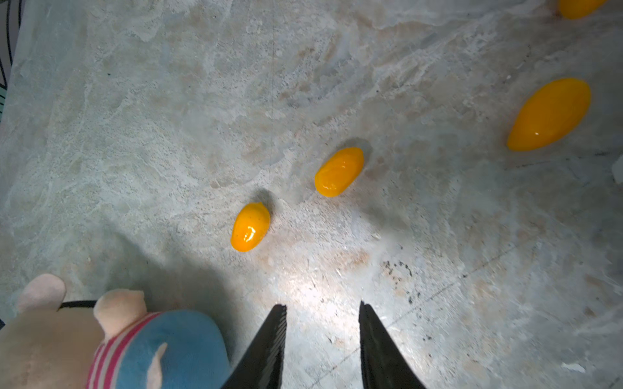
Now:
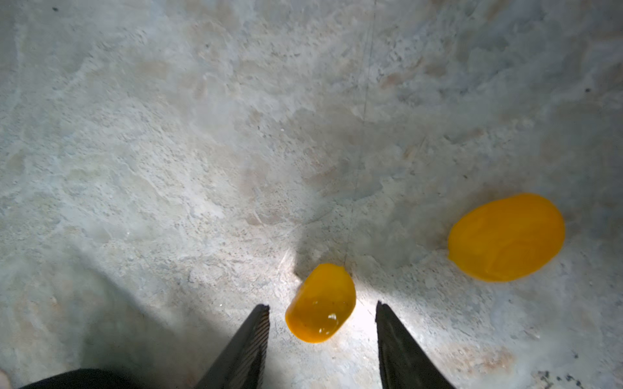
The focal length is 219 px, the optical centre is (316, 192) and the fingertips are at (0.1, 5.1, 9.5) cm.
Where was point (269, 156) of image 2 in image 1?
[223, 144]
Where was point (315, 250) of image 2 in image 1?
[250, 199]
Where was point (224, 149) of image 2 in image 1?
[198, 143]
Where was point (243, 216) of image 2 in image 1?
[209, 183]
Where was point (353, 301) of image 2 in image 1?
[268, 223]
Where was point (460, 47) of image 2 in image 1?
[315, 75]
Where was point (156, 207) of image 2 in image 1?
[158, 184]
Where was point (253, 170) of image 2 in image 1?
[214, 153]
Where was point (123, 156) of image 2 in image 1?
[141, 154]
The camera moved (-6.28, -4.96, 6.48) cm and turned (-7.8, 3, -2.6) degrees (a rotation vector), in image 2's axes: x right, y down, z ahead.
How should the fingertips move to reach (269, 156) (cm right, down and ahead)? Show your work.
Match in image 1: (223, 144)
Lens distortion: small
Without the rotation = (223, 144) rotated by (7.8, -3, 2.6) degrees = (208, 105)
Shift in x = 208 - 269 = -61 px
Pixels from centre = 208 - 316 = -108 px
Depth = (focal length * move right - pixels from centre * move ahead) / shift = (219 * (-6.28) - (-108) * 6.48) / (-61) = (-1375.32 - (-699.84)) / (-61) = -675.48 / (-61) = 11.1 cm
Right of the camera = (x - centre x) * depth / focal length = (269 - 316) * 11.1 / 219 = -2.4 cm
Down from the camera = (y - centre y) * depth / focal length = (156 - 192) * 11.1 / 219 = -1.8 cm
Offset = (right, down, depth) - fingertips = (-2.4, -1.8, 11.1) - (0.1, 5.1, 9.5) = (-2.5, -6.9, 1.6) cm
Would the fingertips close on that exact spot? no
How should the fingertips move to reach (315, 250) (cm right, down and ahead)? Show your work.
Match in image 1: (250, 199)
Lens distortion: small
Without the rotation = (250, 199) rotated by (7.8, -3, 2.6) degrees = (237, 166)
Shift in y = 166 - 250 = -84 px
Pixels from centre = 166 - 192 = -26 px
Depth = (focal length * move down - pixels from centre * move ahead) / shift = (219 * (-4.96) - (-26) * 6.48) / (-84) = (-1086.24 - (-168.48)) / (-84) = -917.76 / (-84) = 10.9 cm
Right of the camera ≈ 0.0 cm
Down from the camera ≈ 2.7 cm
Offset = (right, down, depth) - fingertips = (0.0, 2.7, 10.9) - (0.1, 5.1, 9.5) = (-0.1, -2.4, 1.4) cm
Would the fingertips close on that exact spot? no
